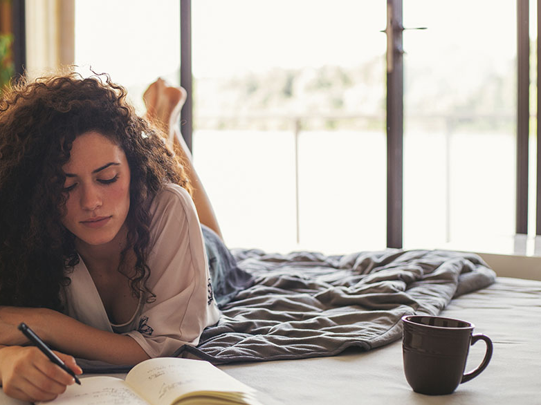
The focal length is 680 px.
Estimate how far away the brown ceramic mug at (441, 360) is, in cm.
102.6
